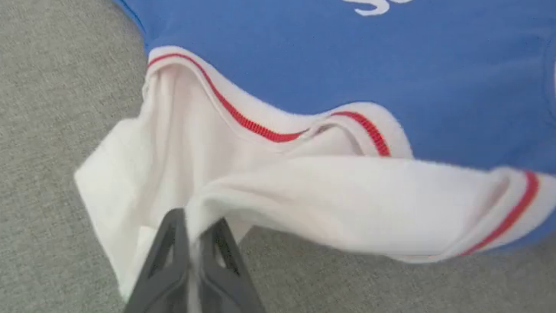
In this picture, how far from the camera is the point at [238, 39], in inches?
7in

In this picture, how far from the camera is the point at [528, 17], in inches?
9in

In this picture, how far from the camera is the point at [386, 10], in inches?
9in

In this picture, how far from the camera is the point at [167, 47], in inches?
6in

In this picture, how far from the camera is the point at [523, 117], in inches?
8in

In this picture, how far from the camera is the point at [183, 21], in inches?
7in

